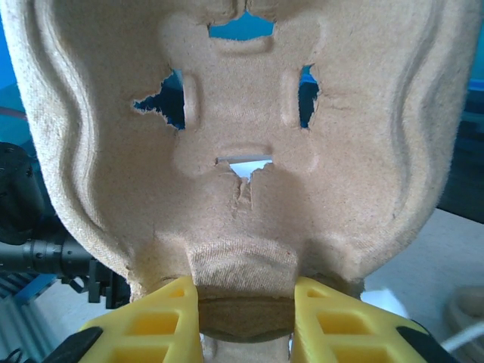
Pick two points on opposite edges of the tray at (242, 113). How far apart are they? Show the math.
Physical size ≈ 10.3 cm
Edges: (44, 181), (445, 181)
Apparent size = 445 − 44 = 401 px
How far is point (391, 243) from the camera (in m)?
0.081
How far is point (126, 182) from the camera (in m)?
0.085
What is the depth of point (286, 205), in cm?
9.1
